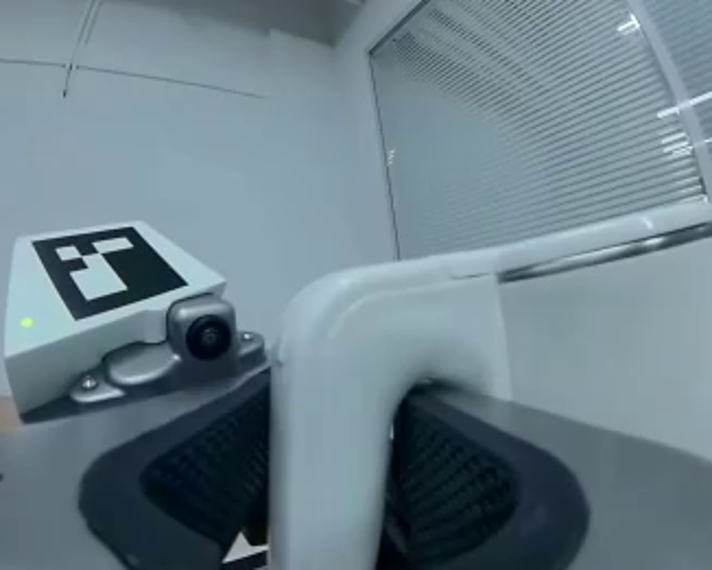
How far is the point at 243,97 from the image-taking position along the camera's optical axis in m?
1.147

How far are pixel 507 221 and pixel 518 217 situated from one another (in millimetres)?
36

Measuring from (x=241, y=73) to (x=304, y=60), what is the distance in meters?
0.347

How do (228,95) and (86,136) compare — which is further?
(228,95)

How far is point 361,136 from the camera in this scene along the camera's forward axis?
132.4 centimetres

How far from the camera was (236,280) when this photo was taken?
1.115 metres

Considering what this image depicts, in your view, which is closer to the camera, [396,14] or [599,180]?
[599,180]

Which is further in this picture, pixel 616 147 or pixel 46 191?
pixel 46 191

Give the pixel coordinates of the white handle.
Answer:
(330, 455)

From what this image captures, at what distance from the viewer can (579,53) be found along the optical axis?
62.1cm

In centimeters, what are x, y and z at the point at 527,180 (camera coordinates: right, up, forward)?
(48.0, 27.2, 82.5)

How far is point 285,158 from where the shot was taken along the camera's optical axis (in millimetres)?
1236

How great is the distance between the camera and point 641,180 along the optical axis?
0.602 m

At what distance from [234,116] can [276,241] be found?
0.529 meters

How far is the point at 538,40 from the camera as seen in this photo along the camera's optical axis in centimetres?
69.3

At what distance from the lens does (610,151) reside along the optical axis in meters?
0.641

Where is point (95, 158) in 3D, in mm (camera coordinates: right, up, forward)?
(-877, 378, 860)

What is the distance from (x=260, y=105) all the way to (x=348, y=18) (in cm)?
69.0
